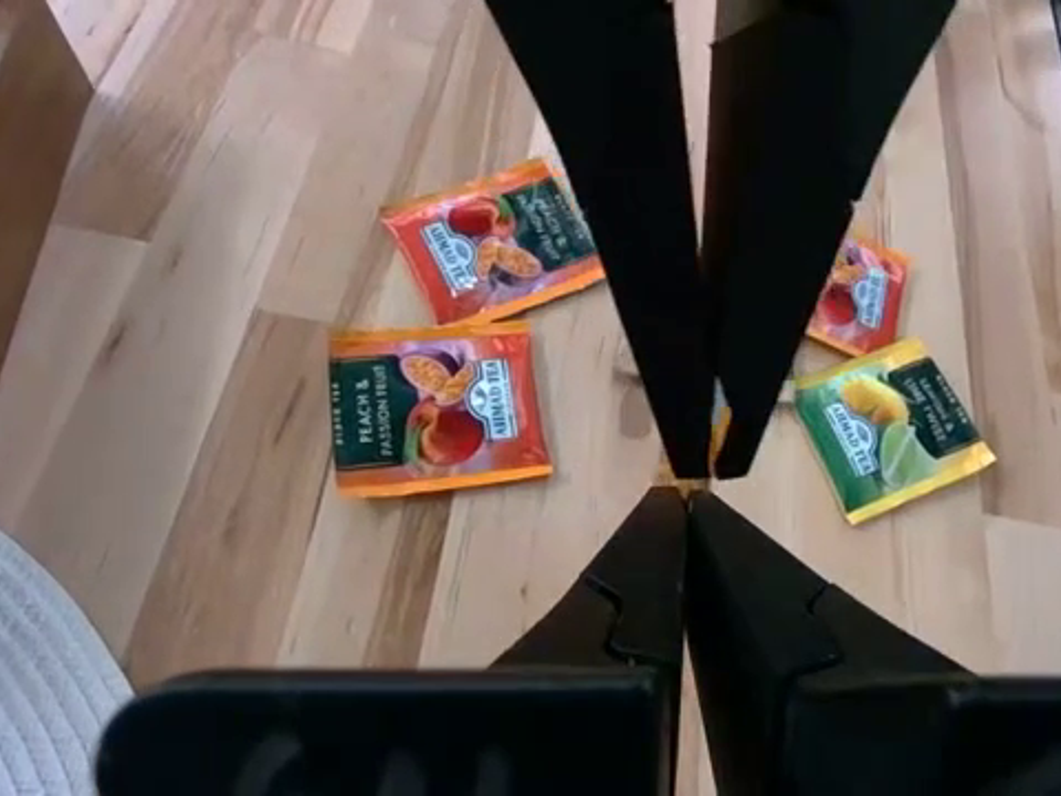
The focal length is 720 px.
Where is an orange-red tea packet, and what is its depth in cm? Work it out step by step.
Position in the image: (434, 405)
Edges: (333, 417), (536, 401)
Apparent span = √((536 − 333)² + (417 − 401)²) = 204 px
Physical span ≈ 7.3 cm
Depth = focal length × physical span / apparent span = 720 × 7.3 / 204 = 25.8 cm
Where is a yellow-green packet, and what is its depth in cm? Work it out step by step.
Position in the image: (896, 438)
Edges: (862, 360), (923, 494)
Apparent span = √((923 − 862)² + (494 − 360)²) = 147 px
Physical span ≈ 6.3 cm
Depth = focal length × physical span / apparent span = 720 × 6.3 / 147 = 30.9 cm
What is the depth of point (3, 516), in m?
0.224
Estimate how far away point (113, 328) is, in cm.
25.4
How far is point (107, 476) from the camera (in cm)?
23.5
